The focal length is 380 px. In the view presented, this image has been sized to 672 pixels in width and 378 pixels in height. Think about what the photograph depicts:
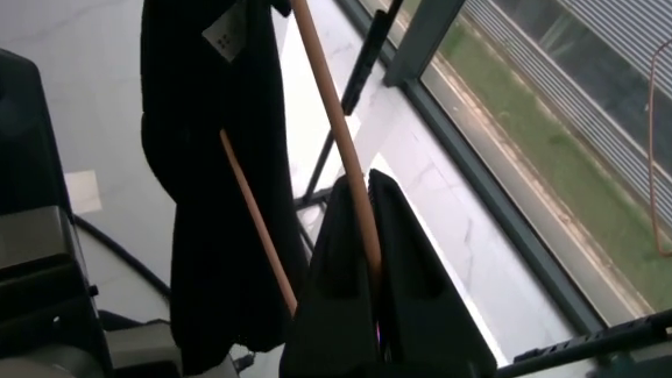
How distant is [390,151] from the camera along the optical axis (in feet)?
5.28

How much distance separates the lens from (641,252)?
1185 mm

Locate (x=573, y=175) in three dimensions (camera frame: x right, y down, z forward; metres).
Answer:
(0.832, -0.049, 1.318)

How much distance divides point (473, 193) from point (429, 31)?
0.71m

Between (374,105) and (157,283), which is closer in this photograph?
(157,283)

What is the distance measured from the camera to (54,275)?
0.28m

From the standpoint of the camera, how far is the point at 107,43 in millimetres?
1483

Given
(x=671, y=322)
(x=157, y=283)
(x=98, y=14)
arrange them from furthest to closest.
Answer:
(x=98, y=14)
(x=157, y=283)
(x=671, y=322)

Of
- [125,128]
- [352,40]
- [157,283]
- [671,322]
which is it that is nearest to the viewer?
[671,322]

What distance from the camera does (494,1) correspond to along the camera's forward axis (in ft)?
4.78

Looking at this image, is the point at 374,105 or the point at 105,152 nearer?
the point at 105,152

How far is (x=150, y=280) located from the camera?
41.17 inches

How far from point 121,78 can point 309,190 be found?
866 mm

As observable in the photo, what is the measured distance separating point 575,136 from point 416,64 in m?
0.75

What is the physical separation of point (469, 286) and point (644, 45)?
0.90 meters

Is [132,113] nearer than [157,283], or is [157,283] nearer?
[157,283]

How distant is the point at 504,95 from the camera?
4.881 ft

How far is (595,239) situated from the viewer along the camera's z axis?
4.238ft

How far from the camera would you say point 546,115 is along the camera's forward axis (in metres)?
1.36

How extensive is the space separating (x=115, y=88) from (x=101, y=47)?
0.24 meters

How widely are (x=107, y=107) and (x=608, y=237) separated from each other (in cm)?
178.1

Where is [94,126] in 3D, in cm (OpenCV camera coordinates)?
(-82.2, -21.5, 126.6)

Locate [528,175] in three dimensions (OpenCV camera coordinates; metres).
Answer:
(0.746, -0.054, 1.465)
